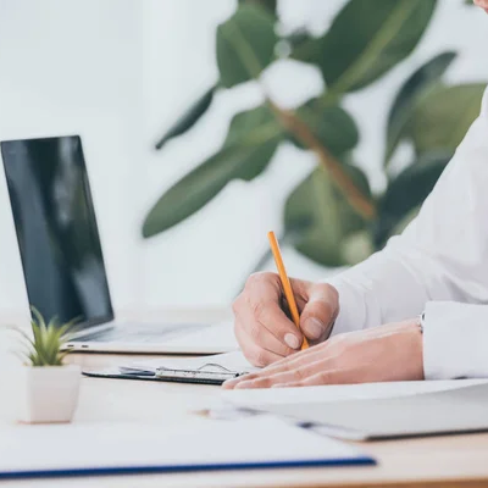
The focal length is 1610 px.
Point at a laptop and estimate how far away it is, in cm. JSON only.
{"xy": [79, 255], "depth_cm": 201.9}
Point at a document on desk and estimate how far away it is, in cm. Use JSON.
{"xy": [423, 409], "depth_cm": 132.9}
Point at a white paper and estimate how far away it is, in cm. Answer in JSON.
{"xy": [377, 392], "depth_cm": 139.4}
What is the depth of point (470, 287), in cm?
198.3
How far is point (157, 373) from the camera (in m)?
1.536
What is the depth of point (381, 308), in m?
1.836
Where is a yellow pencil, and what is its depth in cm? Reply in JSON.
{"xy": [286, 284], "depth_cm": 168.2}
